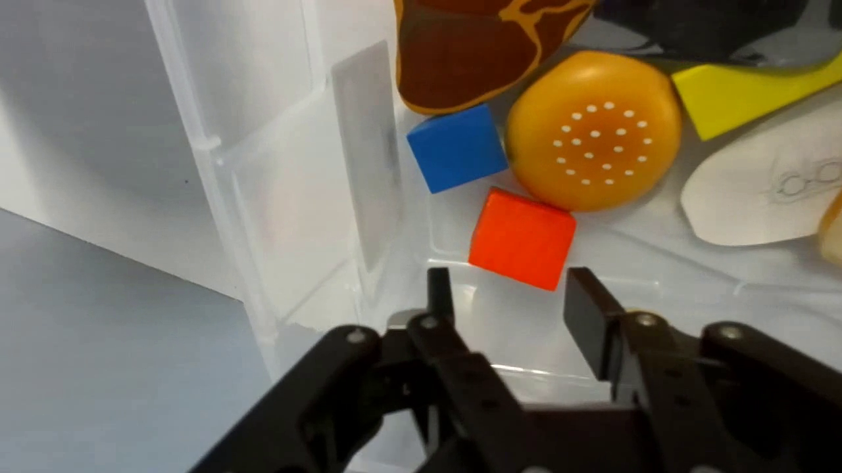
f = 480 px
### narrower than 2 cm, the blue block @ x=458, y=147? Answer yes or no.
no

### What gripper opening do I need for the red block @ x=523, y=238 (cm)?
4.5 cm

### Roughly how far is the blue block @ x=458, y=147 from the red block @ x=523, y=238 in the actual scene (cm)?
5.4 cm

